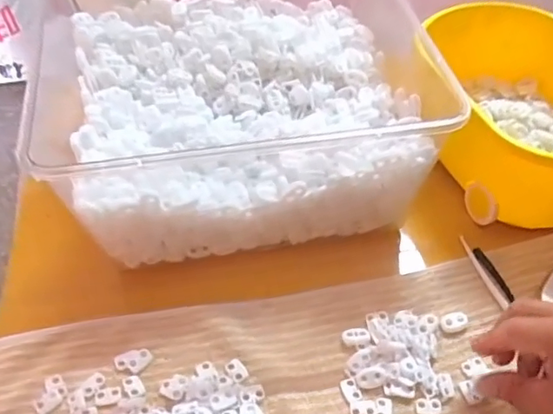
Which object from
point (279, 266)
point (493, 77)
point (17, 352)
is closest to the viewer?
point (17, 352)

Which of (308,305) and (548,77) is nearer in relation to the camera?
(308,305)

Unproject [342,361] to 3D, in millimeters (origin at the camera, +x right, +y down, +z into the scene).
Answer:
(50, 118, 402)

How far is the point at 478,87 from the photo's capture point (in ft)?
1.91

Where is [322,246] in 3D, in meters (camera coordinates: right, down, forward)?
(0.045, 0.039, 0.529)

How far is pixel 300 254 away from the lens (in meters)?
0.53

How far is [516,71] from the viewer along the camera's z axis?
576 mm

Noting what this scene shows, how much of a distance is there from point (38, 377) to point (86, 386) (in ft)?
0.13

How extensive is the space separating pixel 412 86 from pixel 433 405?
302mm

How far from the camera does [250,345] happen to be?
0.41 m

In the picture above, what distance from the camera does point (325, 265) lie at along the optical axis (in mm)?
530

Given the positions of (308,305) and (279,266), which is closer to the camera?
(308,305)

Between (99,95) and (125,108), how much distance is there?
3.0 centimetres

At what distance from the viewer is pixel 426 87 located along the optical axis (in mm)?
522

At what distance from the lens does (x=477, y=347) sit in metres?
0.36

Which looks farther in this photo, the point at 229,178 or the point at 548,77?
the point at 548,77

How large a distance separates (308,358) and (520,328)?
15.8 centimetres

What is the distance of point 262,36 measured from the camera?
0.53 m

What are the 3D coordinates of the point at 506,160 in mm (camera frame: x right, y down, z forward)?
(184, -37, 429)

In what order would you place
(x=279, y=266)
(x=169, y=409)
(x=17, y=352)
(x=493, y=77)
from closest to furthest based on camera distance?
(x=169, y=409)
(x=17, y=352)
(x=279, y=266)
(x=493, y=77)

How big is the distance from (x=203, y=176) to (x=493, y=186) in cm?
24.3

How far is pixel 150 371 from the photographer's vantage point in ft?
1.32
